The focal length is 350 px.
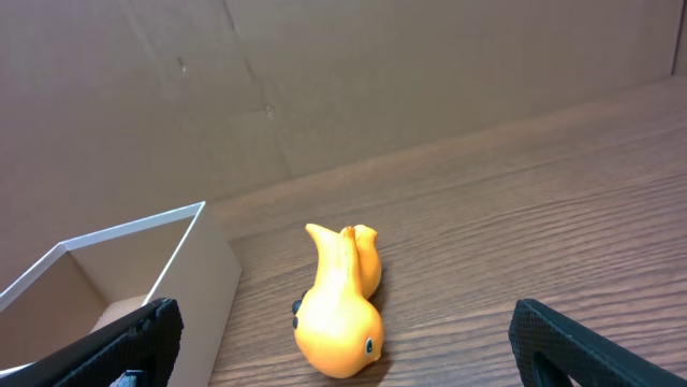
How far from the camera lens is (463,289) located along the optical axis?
31.5 cm

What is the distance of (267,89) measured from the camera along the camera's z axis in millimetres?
564

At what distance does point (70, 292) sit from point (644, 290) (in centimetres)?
56.0

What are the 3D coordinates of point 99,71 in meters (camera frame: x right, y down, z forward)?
(-0.377, -0.188, 0.539)

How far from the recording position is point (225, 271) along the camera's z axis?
0.389 metres

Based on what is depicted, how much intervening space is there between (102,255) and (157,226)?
0.081 meters

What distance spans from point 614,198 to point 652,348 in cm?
18.3

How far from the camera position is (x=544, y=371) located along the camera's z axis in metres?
0.082

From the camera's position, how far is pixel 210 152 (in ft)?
1.999

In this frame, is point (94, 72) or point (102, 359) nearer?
point (102, 359)

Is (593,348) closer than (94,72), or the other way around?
(593,348)

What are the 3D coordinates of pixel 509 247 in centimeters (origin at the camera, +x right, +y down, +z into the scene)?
(16.8, 5.5, 34.4)

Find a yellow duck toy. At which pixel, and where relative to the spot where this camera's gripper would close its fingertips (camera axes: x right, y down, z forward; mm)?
(340,306), offset (0, 50, 163)

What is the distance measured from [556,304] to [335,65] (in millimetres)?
439

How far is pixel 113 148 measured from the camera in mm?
598

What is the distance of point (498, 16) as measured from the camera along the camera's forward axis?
528mm

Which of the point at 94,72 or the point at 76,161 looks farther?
the point at 76,161

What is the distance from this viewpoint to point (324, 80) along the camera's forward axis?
56.1 centimetres
